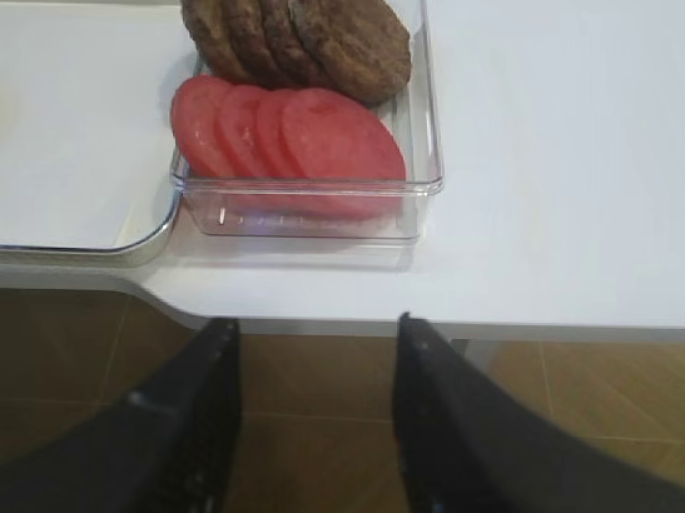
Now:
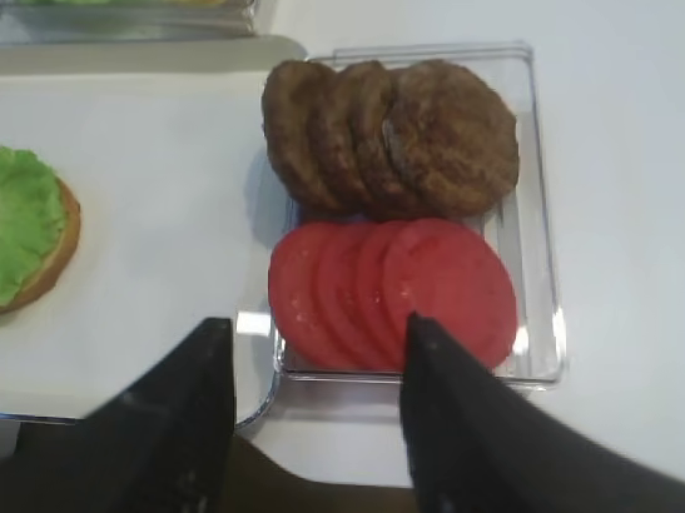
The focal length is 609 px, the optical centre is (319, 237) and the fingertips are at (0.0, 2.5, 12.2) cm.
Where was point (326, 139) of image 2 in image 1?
[237, 6]
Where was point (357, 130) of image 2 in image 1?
[266, 5]
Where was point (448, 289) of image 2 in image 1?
[344, 144]
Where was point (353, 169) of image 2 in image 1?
[261, 38]
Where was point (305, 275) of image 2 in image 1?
[208, 111]
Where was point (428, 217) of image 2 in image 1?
[327, 88]
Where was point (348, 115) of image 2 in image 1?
out of view
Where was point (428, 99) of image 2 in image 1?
out of view
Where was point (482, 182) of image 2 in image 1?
[377, 68]
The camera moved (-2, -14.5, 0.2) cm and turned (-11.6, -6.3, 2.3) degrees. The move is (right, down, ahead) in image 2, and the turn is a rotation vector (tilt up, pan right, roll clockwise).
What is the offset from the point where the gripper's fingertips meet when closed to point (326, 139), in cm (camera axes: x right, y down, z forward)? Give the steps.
Same point in image 1: (237, 6)
Lens distortion: small
Without the rotation = (237, 6) rotated by (11.6, 6.3, -2.3) degrees = (287, -143)
Disparity in y = -143 - 139 = -282 px
Pixels from centre = -143 - 237 = -380 px
Depth = (focal length × move down - pixels from centre × move ahead) / disparity = (609 × (-14.5) - (-380) × 0.2) / (-282) = (-8830.5 - (-76)) / (-282) = -8754.5 / (-282) = 31.0 cm
Right of the camera = (x - centre x) × depth / focal length = (326 - 319) × 31.0 / 609 = 0.4 cm
Down from the camera = (y - centre y) × depth / focal length = (139 - 237) × 31.0 / 609 = -5.0 cm
From the fingertips = (right, down, depth) - fingertips = (0.4, -5.0, 31.0) - (0.0, 2.5, 12.2) = (0.4, -7.5, 18.8) cm
Is that point where the fingertips would close? no
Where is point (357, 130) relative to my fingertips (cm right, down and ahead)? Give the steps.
Same point in image 1: (266, 5)
Lens distortion: small
Without the rotation = (266, 5) rotated by (11.6, 6.3, -2.3) degrees = (318, -148)
Disparity in y = -148 - 130 = -278 px
Pixels from centre = -148 - 237 = -385 px
Depth = (focal length × move down - pixels from centre × move ahead) / disparity = (609 × (-14.5) - (-385) × 0.2) / (-278) = (-8830.5 - (-77)) / (-278) = -8753.5 / (-278) = 31.5 cm
Right of the camera = (x - centre x) × depth / focal length = (357 - 319) × 31.5 / 609 = 2.0 cm
Down from the camera = (y - centre y) × depth / focal length = (130 - 237) × 31.5 / 609 = -5.5 cm
From the fingertips = (right, down, depth) - fingertips = (2.0, -5.5, 31.5) - (0.0, 2.5, 12.2) = (2.0, -8.0, 19.3) cm
Is that point where the fingertips would close? no
